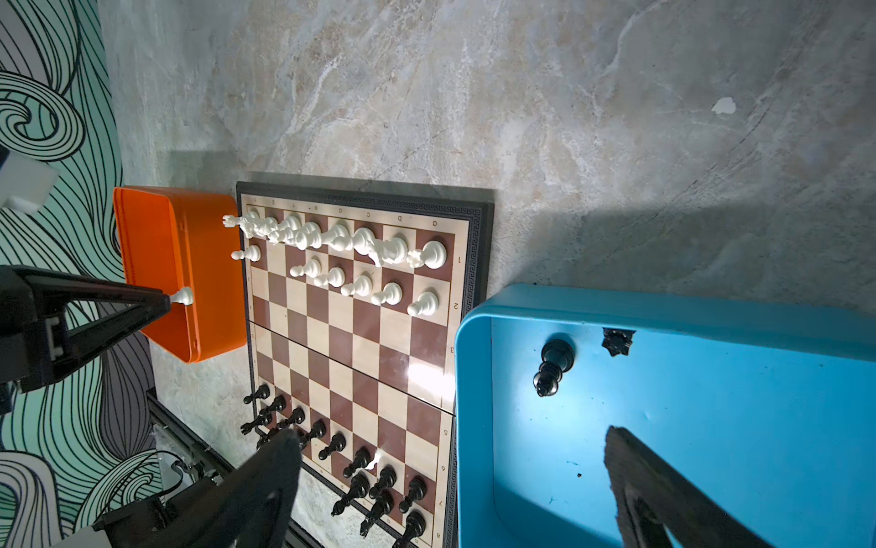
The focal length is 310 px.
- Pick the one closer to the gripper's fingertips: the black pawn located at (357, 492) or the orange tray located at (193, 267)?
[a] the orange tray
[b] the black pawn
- b
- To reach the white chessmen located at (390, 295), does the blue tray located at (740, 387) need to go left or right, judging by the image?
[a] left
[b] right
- a
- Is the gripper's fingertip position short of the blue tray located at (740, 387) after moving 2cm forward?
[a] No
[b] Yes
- b
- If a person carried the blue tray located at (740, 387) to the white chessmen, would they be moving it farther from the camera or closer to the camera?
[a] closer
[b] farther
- b
